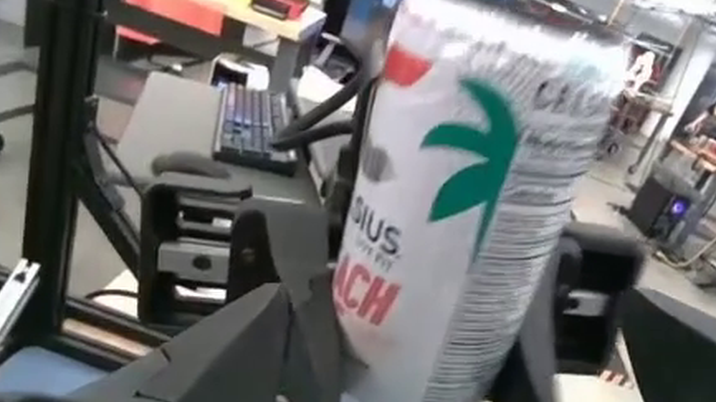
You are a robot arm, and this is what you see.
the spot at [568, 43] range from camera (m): 0.104
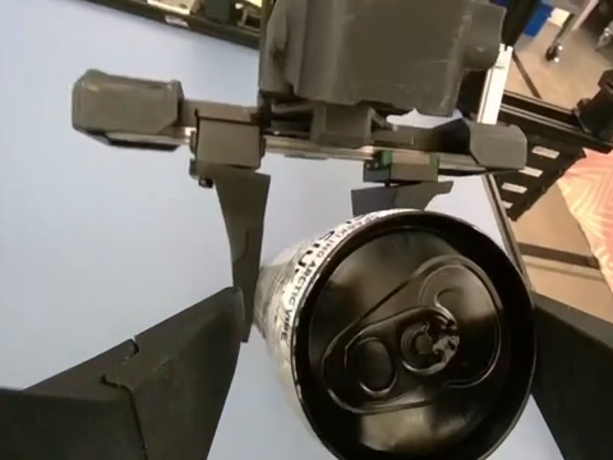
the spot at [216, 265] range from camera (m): 0.368
